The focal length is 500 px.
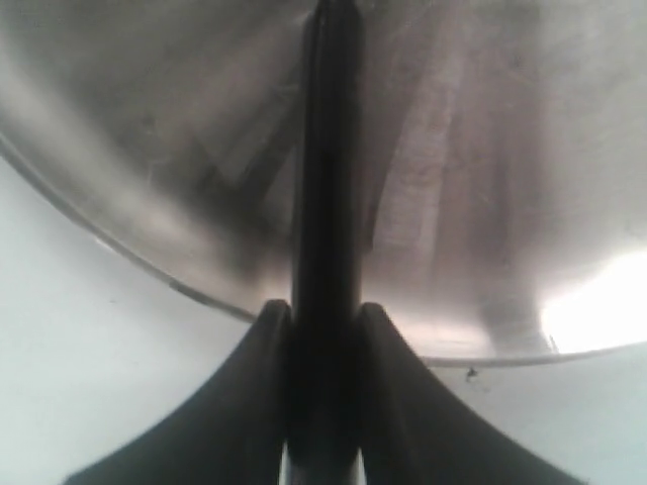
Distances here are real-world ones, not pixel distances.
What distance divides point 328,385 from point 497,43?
87 millimetres

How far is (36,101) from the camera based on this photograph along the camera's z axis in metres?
0.123

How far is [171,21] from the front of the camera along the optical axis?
0.385 feet

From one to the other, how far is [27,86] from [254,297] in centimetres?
7.8

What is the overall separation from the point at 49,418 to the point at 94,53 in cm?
11.4

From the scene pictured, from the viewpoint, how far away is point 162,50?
12.0 centimetres

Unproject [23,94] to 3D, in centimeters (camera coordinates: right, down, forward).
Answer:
(-7.3, -3.1, 12.2)

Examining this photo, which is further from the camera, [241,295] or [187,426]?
[241,295]

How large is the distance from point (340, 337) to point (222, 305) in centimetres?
4.9

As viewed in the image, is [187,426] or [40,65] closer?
[187,426]

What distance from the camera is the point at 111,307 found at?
0.472ft

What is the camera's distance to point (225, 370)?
3.30 inches

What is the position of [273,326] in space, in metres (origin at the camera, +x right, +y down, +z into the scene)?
(-0.010, 0.021, 0.100)

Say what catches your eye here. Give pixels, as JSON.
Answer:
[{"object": "knife", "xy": [326, 152]}, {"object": "plate", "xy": [475, 202]}]

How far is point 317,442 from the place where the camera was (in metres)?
0.103

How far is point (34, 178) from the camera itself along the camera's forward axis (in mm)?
129

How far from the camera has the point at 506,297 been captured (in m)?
0.144

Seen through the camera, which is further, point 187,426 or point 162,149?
point 162,149
